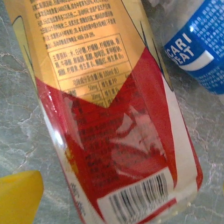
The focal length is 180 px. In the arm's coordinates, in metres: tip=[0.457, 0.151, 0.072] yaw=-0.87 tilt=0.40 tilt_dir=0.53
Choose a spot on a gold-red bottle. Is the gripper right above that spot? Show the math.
Gold-red bottle: pixel (116, 116)
Spot straight below the gripper: (133, 179)
Gap right in the image ≈ -0.008 m
Gap up in the image ≈ 0.033 m
Image right, in the arm's axes = (cos(yaw), sin(yaw)) = (cos(-0.87), sin(-0.87)) = (0.645, -0.764)
Image up, in the arm's axes = (-sin(yaw), cos(yaw)) = (0.764, 0.645)
Move = gap right × image right + gap up × image up = -0.008 × (0.645, -0.764) + 0.033 × (0.764, 0.645) = (0.020, 0.027) m
Goal = tip + move = (0.457, 0.151) + (0.020, 0.027) = (0.477, 0.178) m
Distance to move = √(0.020² + 0.027²) = 0.034 m
Lined up (within 0.02 m)? 0.034 ≥ 0.02, so no
